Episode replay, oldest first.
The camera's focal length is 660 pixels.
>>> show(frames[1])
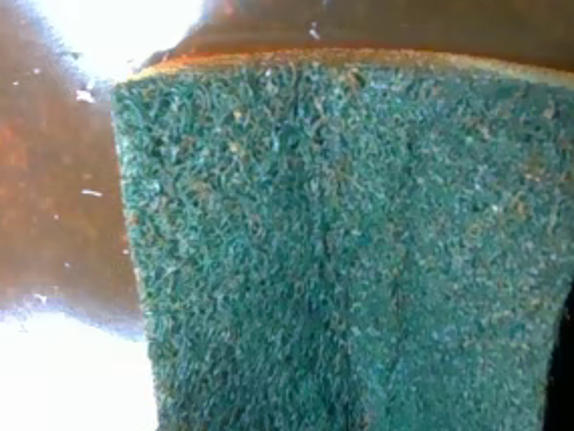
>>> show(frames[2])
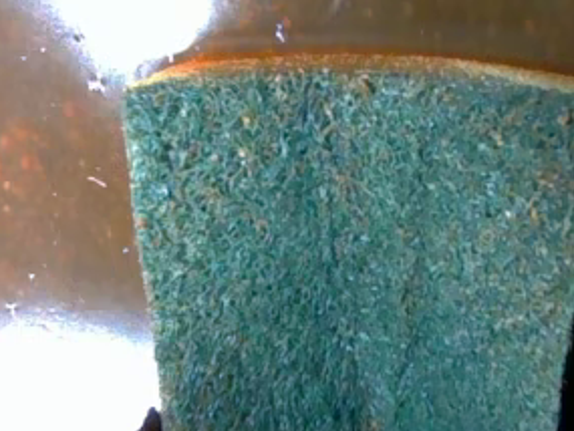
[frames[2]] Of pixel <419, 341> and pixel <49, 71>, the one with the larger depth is pixel <49, 71>.
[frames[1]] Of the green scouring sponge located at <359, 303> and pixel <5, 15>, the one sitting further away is pixel <5, 15>.
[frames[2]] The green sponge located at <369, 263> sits 78 mm from the camera.
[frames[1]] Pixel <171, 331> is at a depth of 83 mm.
